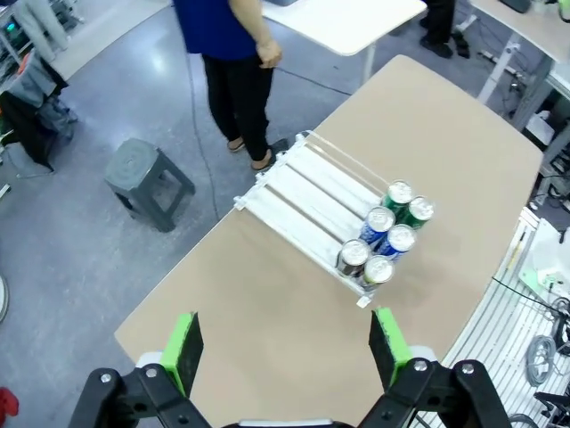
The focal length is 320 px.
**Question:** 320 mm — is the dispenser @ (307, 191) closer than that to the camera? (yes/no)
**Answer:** no

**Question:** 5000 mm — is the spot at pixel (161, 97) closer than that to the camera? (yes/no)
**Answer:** yes

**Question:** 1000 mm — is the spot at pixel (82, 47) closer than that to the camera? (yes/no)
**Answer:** no

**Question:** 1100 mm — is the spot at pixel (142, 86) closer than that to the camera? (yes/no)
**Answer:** no

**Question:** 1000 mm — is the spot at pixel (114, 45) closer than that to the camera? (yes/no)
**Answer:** no

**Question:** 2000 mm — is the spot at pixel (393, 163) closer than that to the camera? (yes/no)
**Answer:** yes

